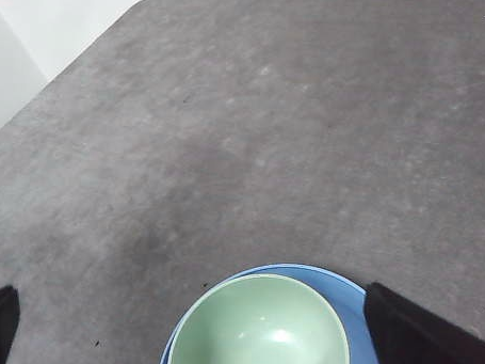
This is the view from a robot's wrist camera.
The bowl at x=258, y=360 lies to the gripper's right.
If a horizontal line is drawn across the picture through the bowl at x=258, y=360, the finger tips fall above it.
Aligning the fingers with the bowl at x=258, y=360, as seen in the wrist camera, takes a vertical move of 21.1cm down.
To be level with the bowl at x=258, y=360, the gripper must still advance 21.8cm.
